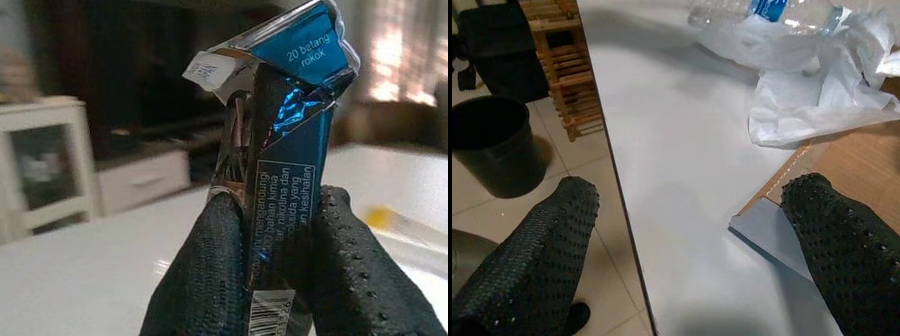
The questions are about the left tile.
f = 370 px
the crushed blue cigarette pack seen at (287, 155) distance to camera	77mm.
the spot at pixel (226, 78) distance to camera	96mm.
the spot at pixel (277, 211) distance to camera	77mm.
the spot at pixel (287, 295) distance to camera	79mm.
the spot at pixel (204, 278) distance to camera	62mm.
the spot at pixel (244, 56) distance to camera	86mm.
